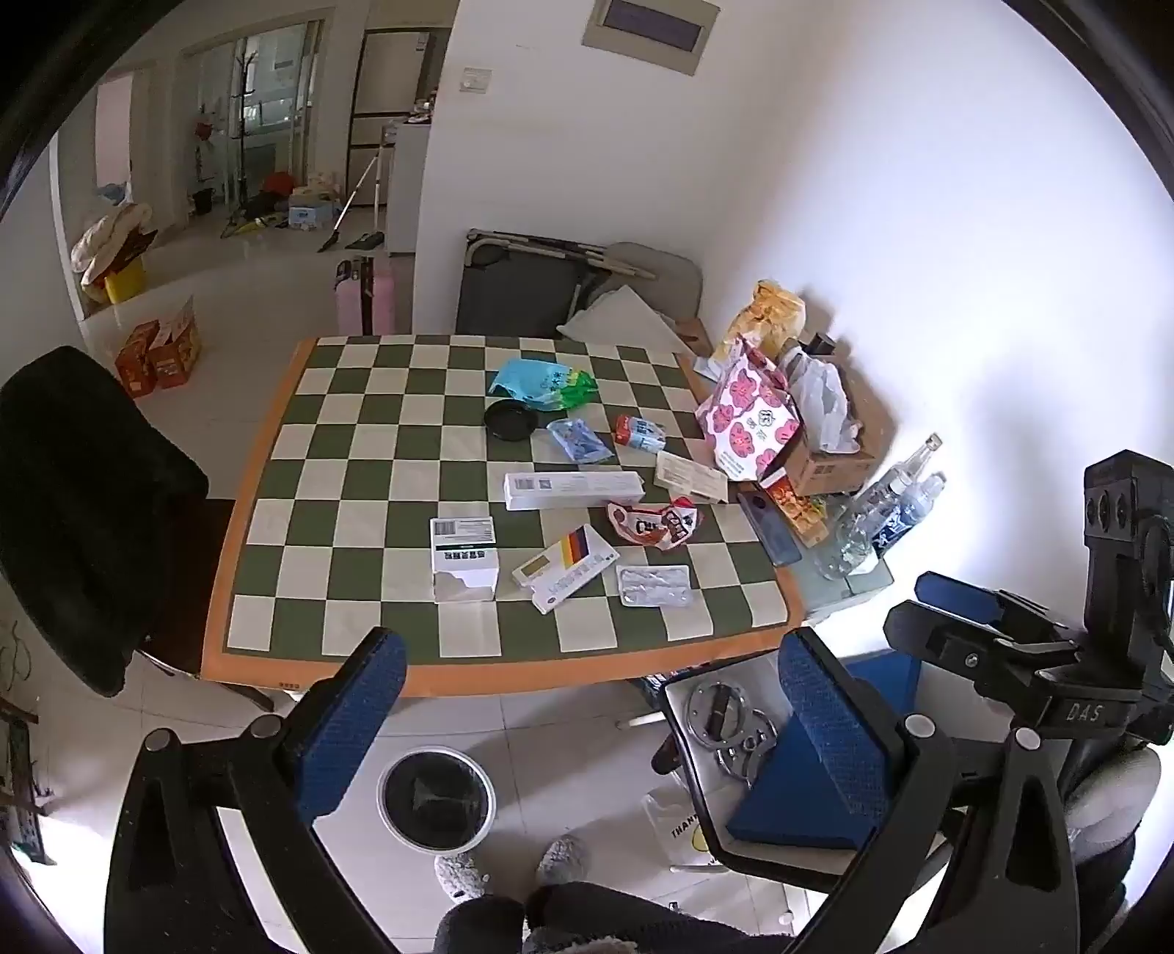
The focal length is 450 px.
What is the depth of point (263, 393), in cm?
153.0
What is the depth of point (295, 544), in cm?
51.5
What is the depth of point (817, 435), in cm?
69.0
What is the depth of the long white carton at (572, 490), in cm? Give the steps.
Physical size ≈ 21.5 cm
Opposite edges: (504, 491), (643, 489)
Size in pixels = √((643 - 504)² + (491 - 489)²) = 139 px
Depth = focal length · physical size / size in pixels = 450 · 21.5 / 139 = 69.6 cm
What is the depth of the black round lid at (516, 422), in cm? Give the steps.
Physical size ≈ 9.0 cm
Opposite edges: (487, 409), (533, 431)
Size in pixels = √((533 - 487)² + (431 - 409)²) = 51 px
Depth = focal length · physical size / size in pixels = 450 · 9.0 / 51 = 79.4 cm
